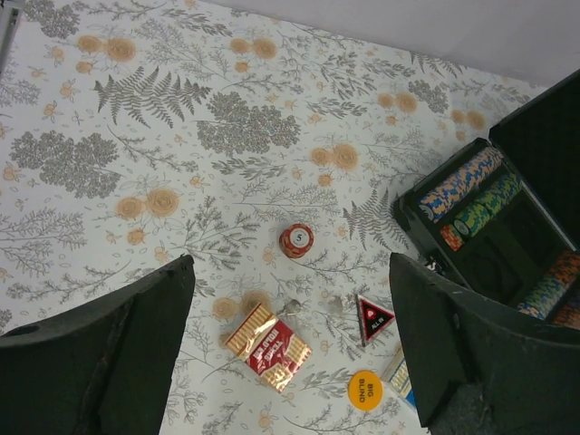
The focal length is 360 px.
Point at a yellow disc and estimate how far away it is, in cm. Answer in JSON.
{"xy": [365, 387], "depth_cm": 46.6}
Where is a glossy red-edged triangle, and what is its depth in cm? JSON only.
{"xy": [375, 317], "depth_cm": 49.4}
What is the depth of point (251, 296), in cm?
46.3
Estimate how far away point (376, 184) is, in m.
0.561
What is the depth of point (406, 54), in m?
0.655
